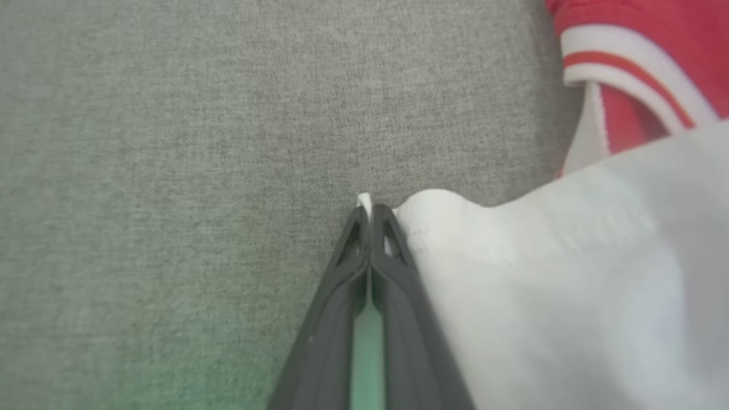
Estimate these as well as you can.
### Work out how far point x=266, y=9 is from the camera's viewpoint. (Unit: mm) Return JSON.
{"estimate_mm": 111}

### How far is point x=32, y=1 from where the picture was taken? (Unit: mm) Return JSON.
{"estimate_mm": 114}

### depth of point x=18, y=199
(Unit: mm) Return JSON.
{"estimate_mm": 97}

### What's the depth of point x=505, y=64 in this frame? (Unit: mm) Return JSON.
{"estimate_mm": 107}

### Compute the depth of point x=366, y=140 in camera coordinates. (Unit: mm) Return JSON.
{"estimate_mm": 101}

